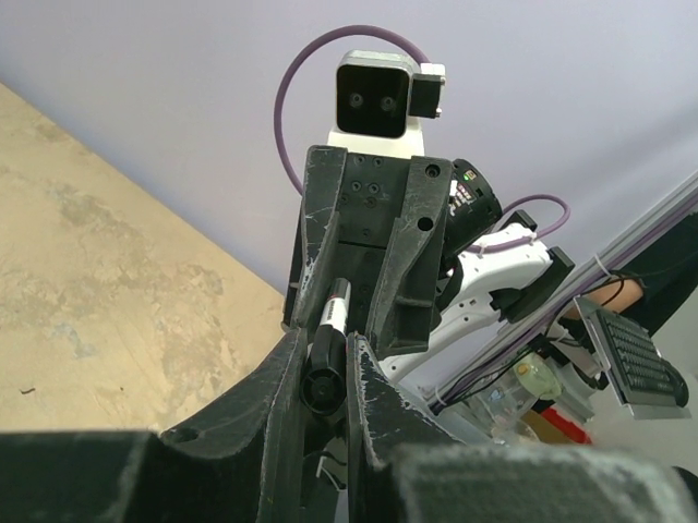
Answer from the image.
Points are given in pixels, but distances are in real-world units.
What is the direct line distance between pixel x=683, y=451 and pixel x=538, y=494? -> 315.4 cm
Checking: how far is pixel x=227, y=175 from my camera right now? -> 83.0 cm
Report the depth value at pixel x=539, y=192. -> 75.1 cm
